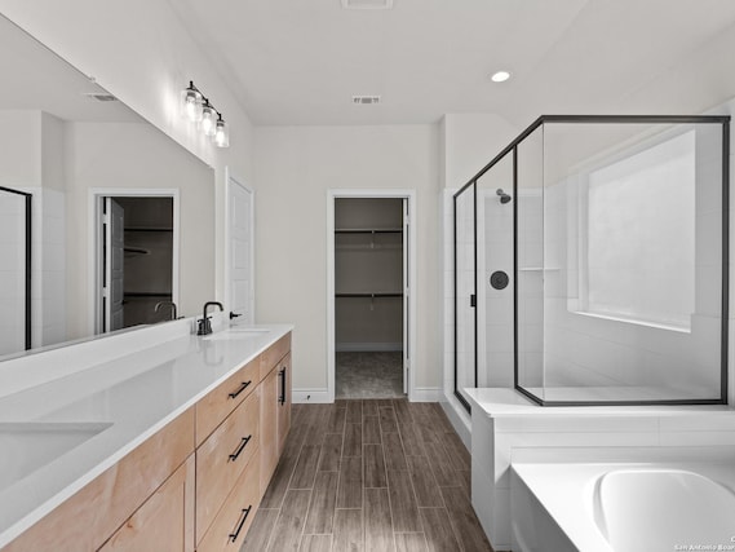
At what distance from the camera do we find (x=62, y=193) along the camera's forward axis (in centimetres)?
144

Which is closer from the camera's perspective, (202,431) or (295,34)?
(202,431)

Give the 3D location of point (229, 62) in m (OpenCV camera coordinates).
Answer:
(-0.95, -1.47, 2.87)

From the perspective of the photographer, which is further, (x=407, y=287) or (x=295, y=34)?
(x=407, y=287)

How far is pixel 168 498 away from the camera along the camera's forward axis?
1.12 metres

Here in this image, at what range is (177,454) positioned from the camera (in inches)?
46.4

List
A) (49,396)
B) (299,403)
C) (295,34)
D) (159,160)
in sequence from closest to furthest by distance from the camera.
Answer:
1. (49,396)
2. (159,160)
3. (295,34)
4. (299,403)

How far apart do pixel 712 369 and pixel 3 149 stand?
9.37ft

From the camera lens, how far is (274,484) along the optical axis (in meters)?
2.46

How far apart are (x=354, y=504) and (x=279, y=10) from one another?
2.74 meters

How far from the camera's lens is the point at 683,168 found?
201cm

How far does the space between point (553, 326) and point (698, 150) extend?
106 centimetres

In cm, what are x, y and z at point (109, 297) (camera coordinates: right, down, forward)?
(-108, 9, 175)

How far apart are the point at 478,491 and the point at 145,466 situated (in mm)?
1663

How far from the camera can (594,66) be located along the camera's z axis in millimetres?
2541

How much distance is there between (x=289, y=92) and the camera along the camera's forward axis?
332cm

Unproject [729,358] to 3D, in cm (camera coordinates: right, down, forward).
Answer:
(164, 37, 186)

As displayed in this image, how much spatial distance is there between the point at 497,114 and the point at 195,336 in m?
3.16

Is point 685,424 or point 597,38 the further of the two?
point 597,38

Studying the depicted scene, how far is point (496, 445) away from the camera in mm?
1816

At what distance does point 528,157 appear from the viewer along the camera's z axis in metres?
2.06

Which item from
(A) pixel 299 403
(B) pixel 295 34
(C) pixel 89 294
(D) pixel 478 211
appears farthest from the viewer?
(A) pixel 299 403

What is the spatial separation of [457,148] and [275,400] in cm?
268
